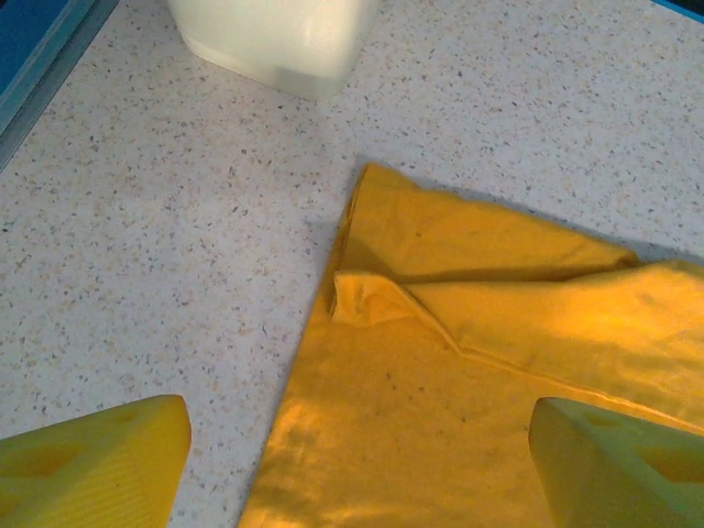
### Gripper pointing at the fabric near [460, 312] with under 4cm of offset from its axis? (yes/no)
No.

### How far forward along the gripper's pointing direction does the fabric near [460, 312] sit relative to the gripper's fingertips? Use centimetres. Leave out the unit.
15.1

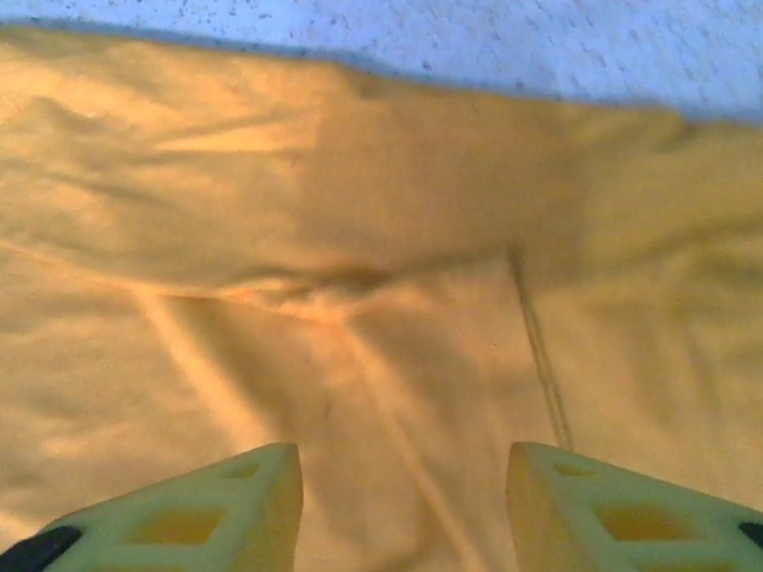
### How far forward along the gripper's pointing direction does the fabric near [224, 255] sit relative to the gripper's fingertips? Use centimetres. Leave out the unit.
13.7

